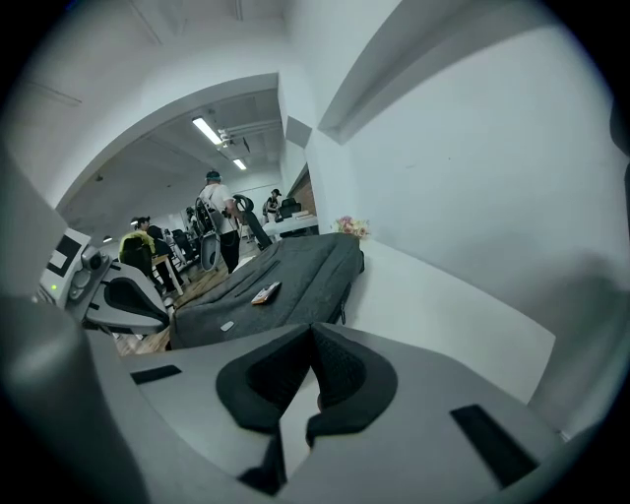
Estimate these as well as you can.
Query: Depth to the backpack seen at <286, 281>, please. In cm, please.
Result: 31 cm
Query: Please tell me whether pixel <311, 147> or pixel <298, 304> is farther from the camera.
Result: Pixel <311, 147>
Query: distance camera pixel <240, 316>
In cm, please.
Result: 24 cm
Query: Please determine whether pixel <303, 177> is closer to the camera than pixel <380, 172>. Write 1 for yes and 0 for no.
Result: 0
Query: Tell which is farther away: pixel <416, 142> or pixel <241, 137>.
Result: Pixel <241, 137>
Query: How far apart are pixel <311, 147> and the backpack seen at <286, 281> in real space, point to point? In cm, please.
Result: 110 cm
